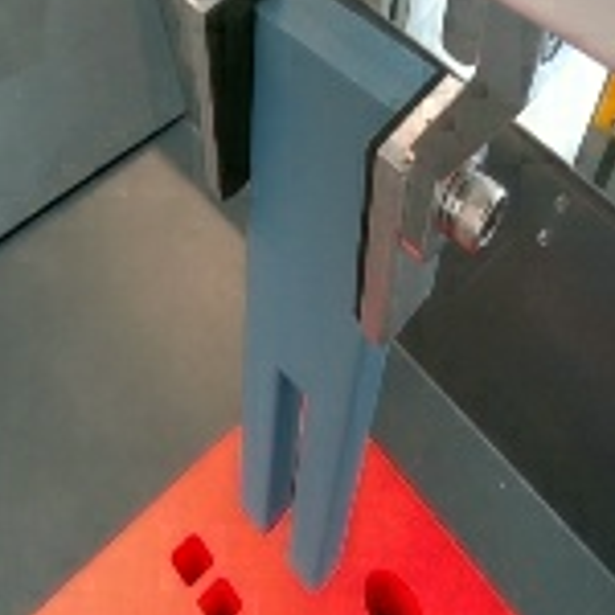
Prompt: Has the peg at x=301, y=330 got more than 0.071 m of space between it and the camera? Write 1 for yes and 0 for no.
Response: 1

